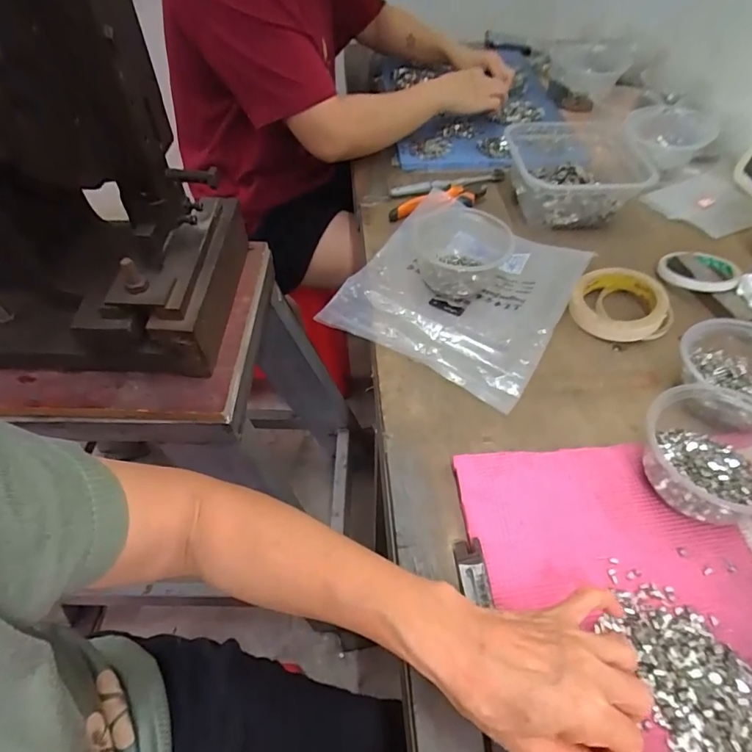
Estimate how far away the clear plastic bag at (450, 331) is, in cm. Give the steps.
Edge pixels: (348, 278), (534, 371)
Physical size ≈ 24.4 cm
Size in the image = √((534 − 348)² + (371 − 278)²) = 208 px
Focal length ≈ 480 px
Distance = focal length × physical size ÷ size in the image = 480 × 24.4 ÷ 208 = 56.3 cm
